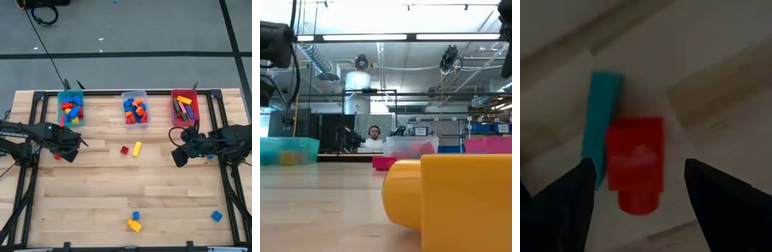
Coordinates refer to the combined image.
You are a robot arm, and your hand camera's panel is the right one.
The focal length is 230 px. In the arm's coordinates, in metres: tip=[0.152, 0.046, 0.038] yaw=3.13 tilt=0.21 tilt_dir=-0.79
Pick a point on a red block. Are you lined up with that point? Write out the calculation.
Red block: pixel (635, 162)
Spot straight below the gripper: (644, 156)
Offset right in the image ≈ -0.006 m
Offset up in the image ≈ -0.004 m
Image right, in the arm's axes = (cos(yaw), sin(yaw)) = (cos(3.13), sin(3.13)) = (-1.000, 0.012)
Image up, in the arm's axes = (-sin(yaw), cos(yaw)) = (-0.012, -1.000)
Move = offset right × image right + offset up × image up = -0.006 × (-1.000, 0.012) + (-0.004) × (-0.012, -1.000) = (0.006, 0.004) m
Goal = tip + move = (0.152, 0.046) + (0.006, 0.004) = (0.158, 0.050) m
Length of the move = √(0.006² + 0.004²) = 0.007 m
Lined up (within 0.02 m)? 0.007 < 0.02, so yes
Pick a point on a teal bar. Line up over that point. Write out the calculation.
Teal bar: pixel (601, 126)
Spot straight below the gripper: (644, 156)
Offset right in the image ≈ -0.026 m
Offset up in the image ≈ 0.015 m
Image right, in the arm's axes = (cos(yaw), sin(yaw)) = (cos(3.13), sin(3.13)) = (-1.000, 0.012)
Image up, in the arm's axes = (-sin(yaw), cos(yaw)) = (-0.012, -1.000)
Move = offset right × image right + offset up × image up = -0.026 × (-1.000, 0.012) + 0.015 × (-0.012, -1.000) = (0.026, -0.015) m
Goal = tip + move = (0.152, 0.046) + (0.026, -0.015) = (0.178, 0.031) m
Length of the move = √(0.026² + (-0.015)²) = 0.030 m
Lined up already (within 0.02 m)? 0.030 ≥ 0.02, so no
